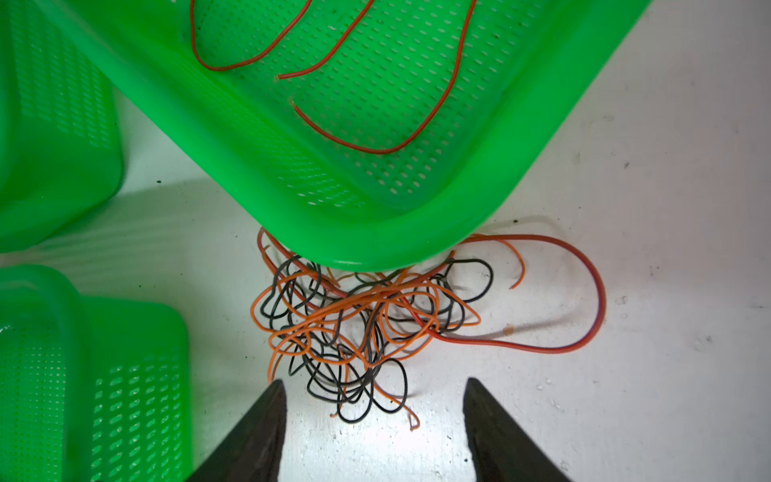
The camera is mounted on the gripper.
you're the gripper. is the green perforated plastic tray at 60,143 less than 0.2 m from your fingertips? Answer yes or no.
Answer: No
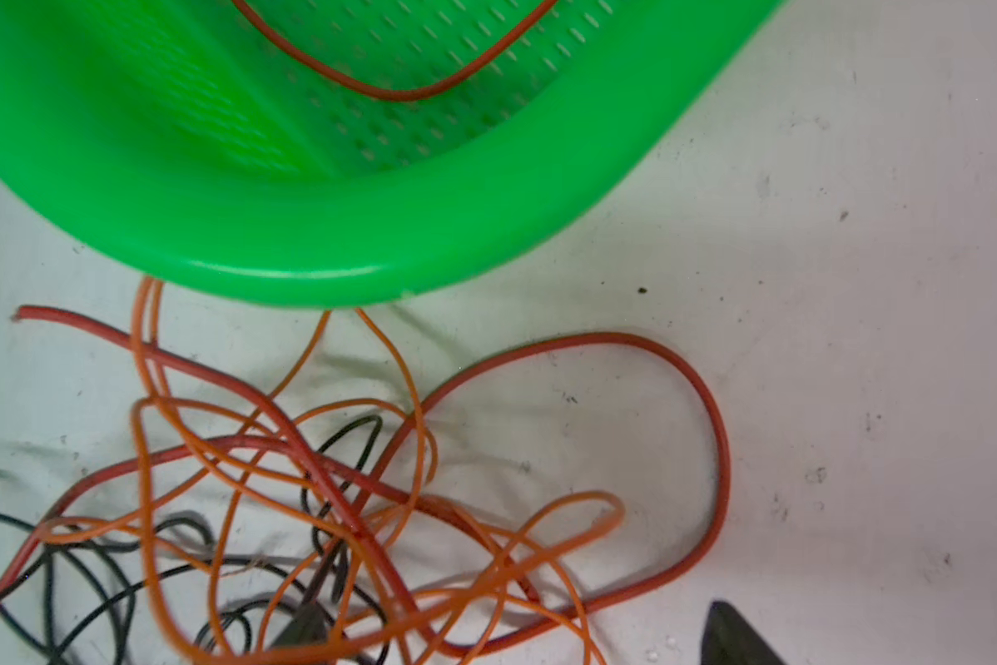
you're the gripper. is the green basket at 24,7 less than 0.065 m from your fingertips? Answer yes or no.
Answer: No
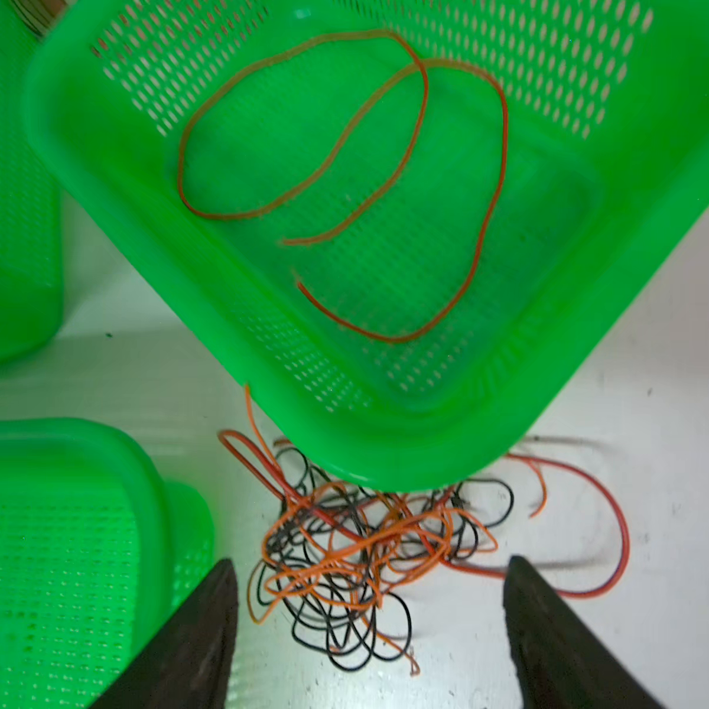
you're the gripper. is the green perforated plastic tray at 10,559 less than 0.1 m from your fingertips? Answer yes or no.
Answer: No
